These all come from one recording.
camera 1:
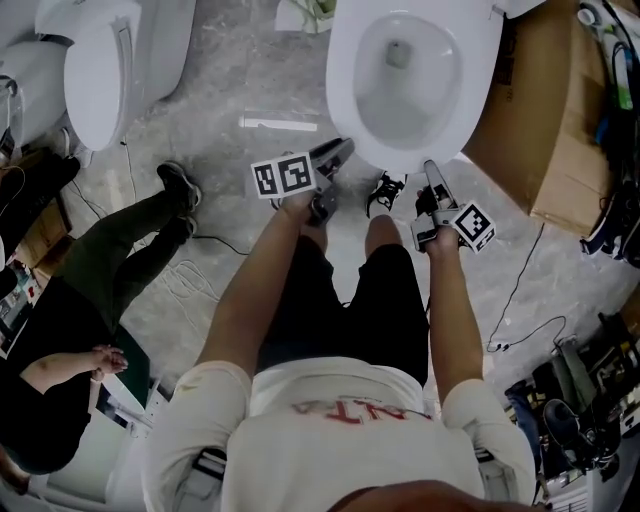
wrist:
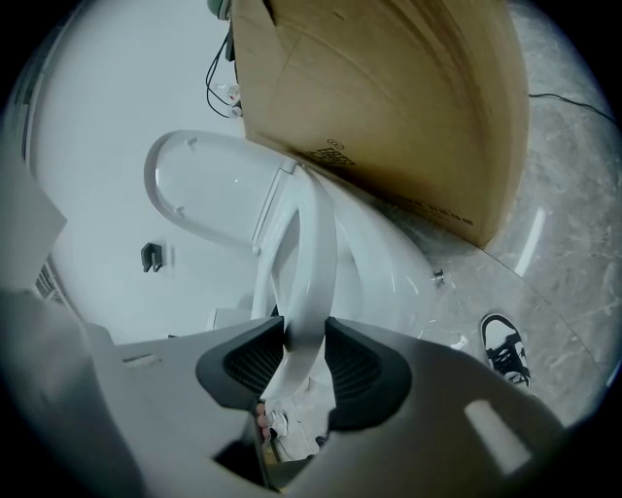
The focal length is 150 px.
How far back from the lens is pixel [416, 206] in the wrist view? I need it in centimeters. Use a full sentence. From where the picture was taken, pixel [416, 206] in the wrist view is about 38.5 cm away.
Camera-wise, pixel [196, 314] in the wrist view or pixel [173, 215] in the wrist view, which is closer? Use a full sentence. Comparing how far pixel [196, 314] in the wrist view and pixel [173, 215] in the wrist view are from the camera, the nearer is pixel [173, 215] in the wrist view.
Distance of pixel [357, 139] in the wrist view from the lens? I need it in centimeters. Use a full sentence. Pixel [357, 139] in the wrist view is at a depth of 18.4 cm.
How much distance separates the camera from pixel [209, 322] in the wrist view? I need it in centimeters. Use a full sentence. The distance from the camera to pixel [209, 322] in the wrist view is 81.2 cm.
